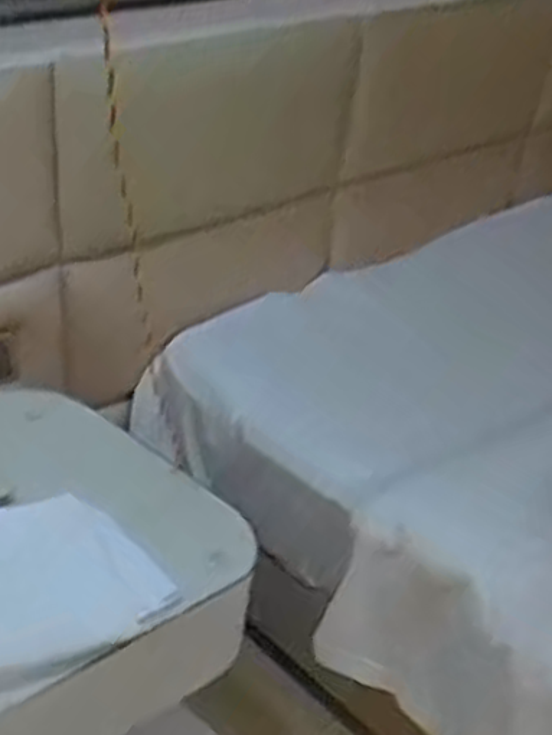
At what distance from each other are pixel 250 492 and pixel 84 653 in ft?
2.033

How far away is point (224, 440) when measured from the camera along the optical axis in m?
1.719

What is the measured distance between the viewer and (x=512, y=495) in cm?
171.2

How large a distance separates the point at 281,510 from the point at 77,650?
25.05 inches

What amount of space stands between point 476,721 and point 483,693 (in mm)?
50

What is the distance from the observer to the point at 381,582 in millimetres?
1415

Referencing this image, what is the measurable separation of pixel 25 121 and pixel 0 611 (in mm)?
837

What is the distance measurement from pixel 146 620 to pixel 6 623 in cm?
17.2

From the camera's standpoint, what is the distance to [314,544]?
68.08 inches

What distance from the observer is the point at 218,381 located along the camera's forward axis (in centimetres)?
185.0

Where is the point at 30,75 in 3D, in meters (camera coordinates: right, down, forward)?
(-0.372, -0.427, 1.590)

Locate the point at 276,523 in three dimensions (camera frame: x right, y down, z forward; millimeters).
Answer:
(0, 283, 1741)

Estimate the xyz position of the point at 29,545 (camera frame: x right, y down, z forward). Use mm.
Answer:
(-312, 227, 1219)

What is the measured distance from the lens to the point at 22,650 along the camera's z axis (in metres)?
1.127

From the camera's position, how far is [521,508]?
1.707 meters

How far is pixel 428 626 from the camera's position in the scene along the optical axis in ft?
4.594

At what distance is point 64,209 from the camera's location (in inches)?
68.37
